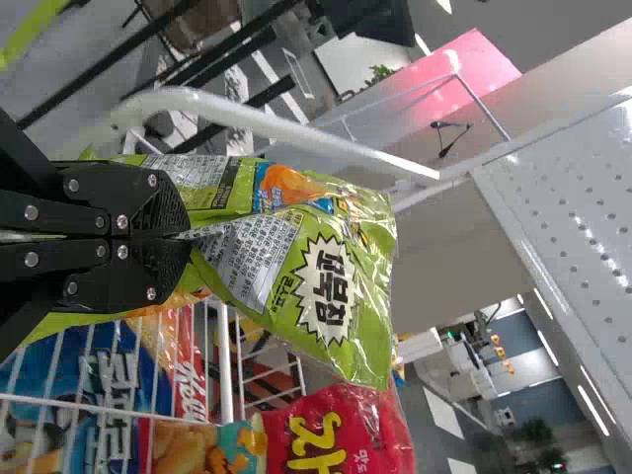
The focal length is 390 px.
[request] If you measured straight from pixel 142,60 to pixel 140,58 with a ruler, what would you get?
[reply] 6.0 cm
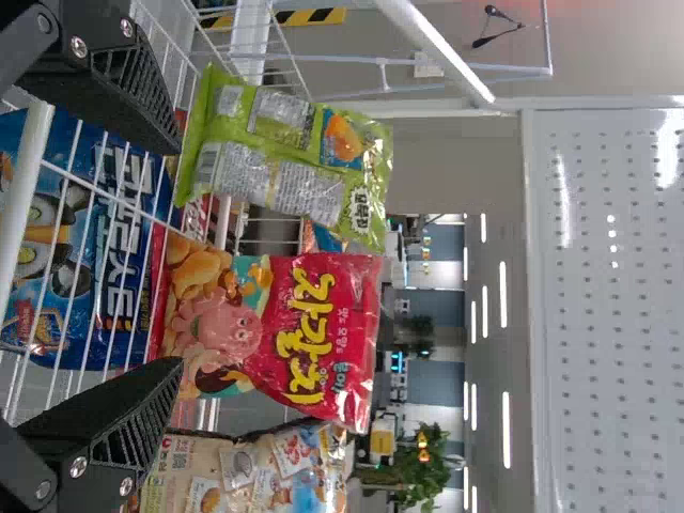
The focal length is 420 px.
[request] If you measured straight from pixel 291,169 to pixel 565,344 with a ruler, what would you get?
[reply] 32.1 cm
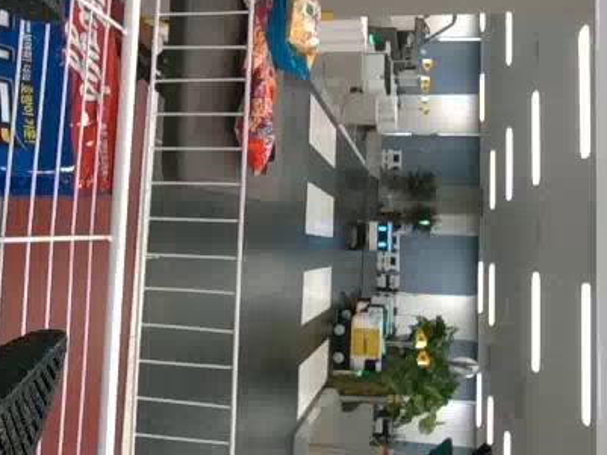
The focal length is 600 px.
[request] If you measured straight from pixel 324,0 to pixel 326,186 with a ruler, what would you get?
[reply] 449.8 cm
